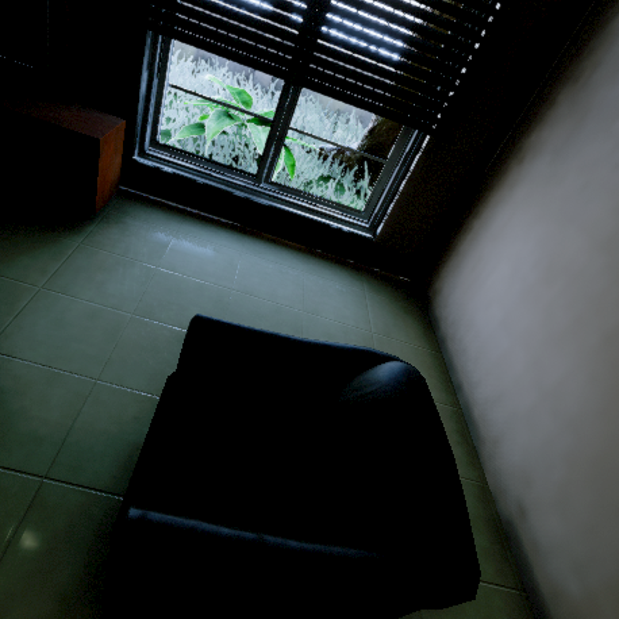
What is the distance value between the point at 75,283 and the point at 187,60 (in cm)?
767

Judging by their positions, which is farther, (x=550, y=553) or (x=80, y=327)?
(x=80, y=327)

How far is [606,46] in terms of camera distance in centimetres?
255

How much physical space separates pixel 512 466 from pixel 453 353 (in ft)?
3.03

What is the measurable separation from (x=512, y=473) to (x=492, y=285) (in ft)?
3.76

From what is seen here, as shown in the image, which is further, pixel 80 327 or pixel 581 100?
pixel 581 100

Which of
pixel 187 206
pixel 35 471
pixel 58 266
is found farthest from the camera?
pixel 187 206

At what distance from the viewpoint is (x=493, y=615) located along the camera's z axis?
1.79 metres

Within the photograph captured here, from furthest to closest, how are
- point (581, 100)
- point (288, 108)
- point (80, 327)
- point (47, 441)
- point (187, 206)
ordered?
point (187, 206) → point (288, 108) → point (581, 100) → point (80, 327) → point (47, 441)

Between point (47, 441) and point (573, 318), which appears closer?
point (47, 441)

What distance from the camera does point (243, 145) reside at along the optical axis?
247 inches

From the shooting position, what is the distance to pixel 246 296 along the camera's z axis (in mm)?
2808

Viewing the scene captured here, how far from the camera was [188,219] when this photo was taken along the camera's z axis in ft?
10.8

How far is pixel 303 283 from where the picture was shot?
10.5ft

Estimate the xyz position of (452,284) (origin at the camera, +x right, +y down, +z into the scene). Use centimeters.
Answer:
(102, -18, 331)

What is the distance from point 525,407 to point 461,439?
1.36 ft

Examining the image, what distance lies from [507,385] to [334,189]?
3.85m

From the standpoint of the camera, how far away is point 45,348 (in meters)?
1.91

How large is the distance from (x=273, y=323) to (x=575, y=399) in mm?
1570

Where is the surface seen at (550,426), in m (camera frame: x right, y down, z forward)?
(1.08, 0.54, 2.09)

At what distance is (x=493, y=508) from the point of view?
2.22m

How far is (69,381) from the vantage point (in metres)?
1.83

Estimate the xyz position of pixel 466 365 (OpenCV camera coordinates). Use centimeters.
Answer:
(97, 35, 283)
